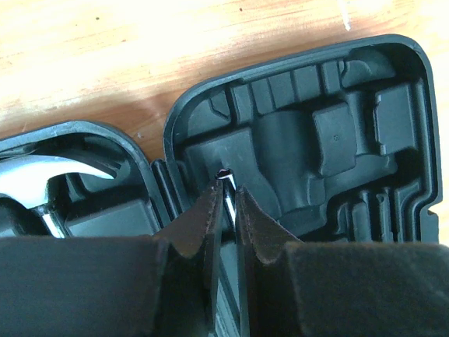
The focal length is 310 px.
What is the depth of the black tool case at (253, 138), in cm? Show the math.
Real span ≈ 20.9 cm
Edges: (8, 138), (437, 138)
Apparent span = 437 - 8 = 429 px
Depth = focal length · real span / apparent span = 310 · 20.9 / 429 = 15.1 cm
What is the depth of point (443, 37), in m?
0.190
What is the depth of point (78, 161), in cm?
13.4
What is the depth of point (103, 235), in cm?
15.0
